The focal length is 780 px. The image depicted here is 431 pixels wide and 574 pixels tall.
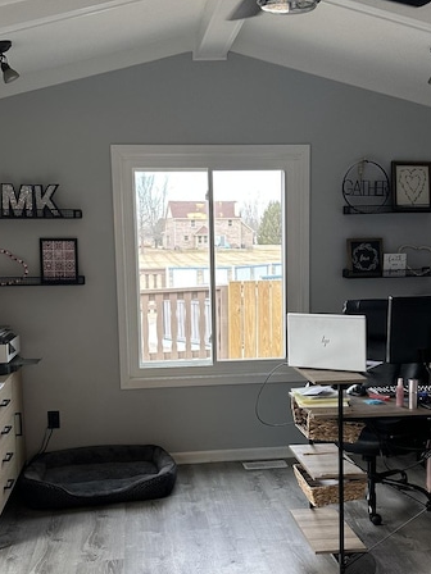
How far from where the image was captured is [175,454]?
5.42 metres

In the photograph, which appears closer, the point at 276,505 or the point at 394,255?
the point at 276,505

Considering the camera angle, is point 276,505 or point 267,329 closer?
point 276,505

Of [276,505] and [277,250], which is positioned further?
[277,250]

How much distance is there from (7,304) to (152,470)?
57.9 inches

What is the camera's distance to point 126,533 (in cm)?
417

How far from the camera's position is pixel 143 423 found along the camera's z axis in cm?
539

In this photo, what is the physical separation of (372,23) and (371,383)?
202cm

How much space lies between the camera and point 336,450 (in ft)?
13.5

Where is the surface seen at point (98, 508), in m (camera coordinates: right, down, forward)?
(-0.70, 1.33, 4.57)

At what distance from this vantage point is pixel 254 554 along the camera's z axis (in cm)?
386

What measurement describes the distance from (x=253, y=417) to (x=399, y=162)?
2085 millimetres

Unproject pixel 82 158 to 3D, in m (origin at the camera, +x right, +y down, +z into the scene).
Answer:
(-0.88, -0.84, 5.24)

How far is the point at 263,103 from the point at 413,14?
1.59 metres

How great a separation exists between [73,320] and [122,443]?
0.92 metres

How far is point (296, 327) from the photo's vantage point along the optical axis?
3754mm

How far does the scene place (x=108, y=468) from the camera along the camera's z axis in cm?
511

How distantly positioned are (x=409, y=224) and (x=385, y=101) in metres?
0.87

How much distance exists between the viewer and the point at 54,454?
5.13 meters

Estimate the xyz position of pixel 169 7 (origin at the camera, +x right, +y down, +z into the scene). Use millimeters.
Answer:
(-249, -1532, 4410)

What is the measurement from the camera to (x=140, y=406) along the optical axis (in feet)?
17.7
